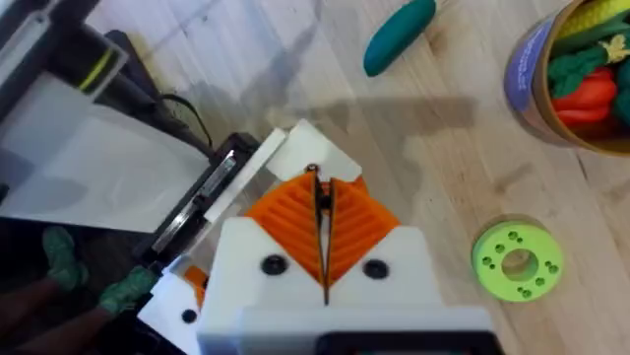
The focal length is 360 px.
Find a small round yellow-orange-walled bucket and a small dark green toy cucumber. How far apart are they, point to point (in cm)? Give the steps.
Small round yellow-orange-walled bucket: pixel (551, 84), depth ≈ 30.0 cm
Small dark green toy cucumber: pixel (400, 36), depth ≈ 34.6 cm
Offset in the image plane ≈ 12.9 cm
Depth offset = 34.6 − 30.0 = 4.6 cm
Distance = √(offset in the image plane² + depth offset²) = √(12.9² + 4.6²) = 13.7 cm
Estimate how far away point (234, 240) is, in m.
0.148
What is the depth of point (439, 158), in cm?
39.1
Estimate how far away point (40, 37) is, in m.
0.121
